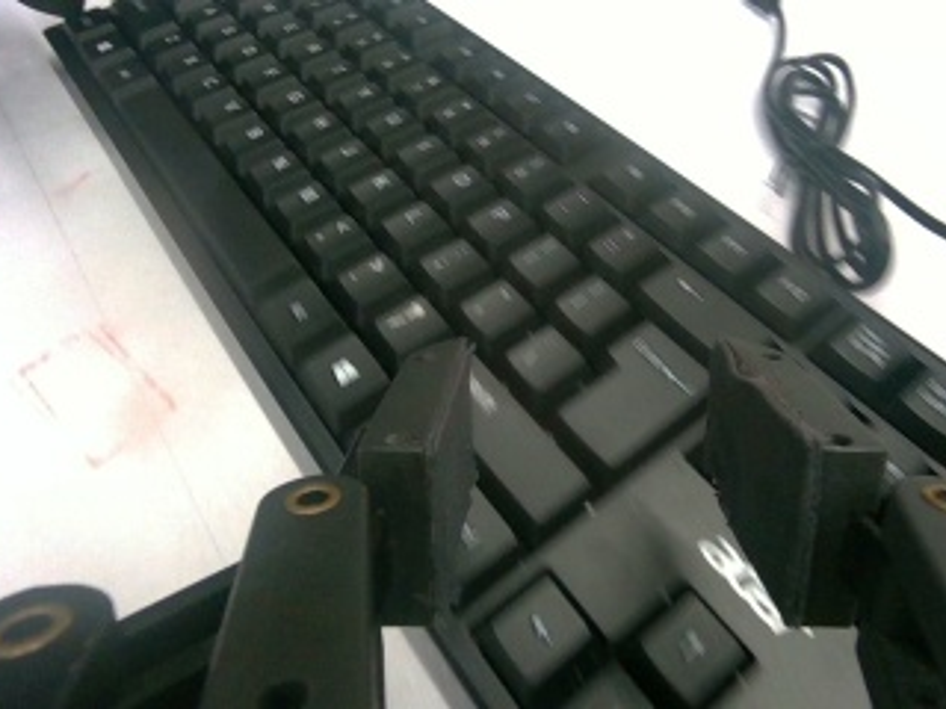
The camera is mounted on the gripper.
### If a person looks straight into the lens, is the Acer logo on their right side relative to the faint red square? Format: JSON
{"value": "no"}

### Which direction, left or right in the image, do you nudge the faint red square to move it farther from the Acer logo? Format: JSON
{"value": "left"}

